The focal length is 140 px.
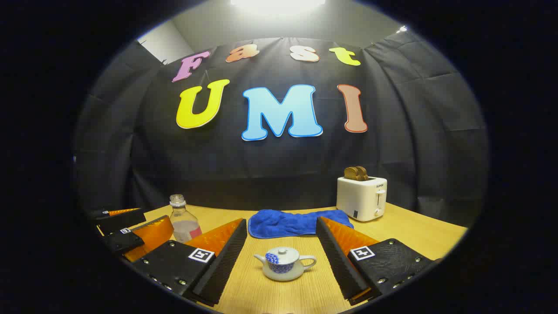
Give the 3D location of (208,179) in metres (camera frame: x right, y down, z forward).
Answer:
(-0.355, 0.104, 0.625)

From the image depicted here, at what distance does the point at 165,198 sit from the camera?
1.923ft

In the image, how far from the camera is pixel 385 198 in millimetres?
372

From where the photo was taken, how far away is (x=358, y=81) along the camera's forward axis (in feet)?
2.15

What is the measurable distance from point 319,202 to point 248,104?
64.9cm

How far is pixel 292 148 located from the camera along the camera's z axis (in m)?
0.63

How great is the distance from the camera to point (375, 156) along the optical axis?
0.63m

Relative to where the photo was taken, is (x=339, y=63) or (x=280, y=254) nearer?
(x=280, y=254)

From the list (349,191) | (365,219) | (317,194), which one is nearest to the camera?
(365,219)

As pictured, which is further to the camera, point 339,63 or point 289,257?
point 339,63

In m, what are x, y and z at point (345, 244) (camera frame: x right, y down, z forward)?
(0.050, 0.074, 0.081)

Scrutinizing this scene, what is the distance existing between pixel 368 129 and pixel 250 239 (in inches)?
31.00

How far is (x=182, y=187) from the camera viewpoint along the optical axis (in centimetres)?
62.6

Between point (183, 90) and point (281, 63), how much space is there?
0.65m

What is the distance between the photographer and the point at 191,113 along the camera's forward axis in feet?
1.96

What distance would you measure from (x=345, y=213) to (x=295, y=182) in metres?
0.27

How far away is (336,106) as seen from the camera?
2.098ft
